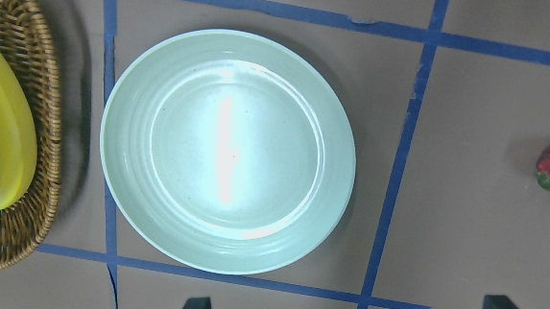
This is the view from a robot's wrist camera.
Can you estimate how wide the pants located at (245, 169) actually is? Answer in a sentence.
The camera can't see the pants from here.
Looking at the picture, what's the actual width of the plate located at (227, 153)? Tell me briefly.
Best guess: 0.198m.
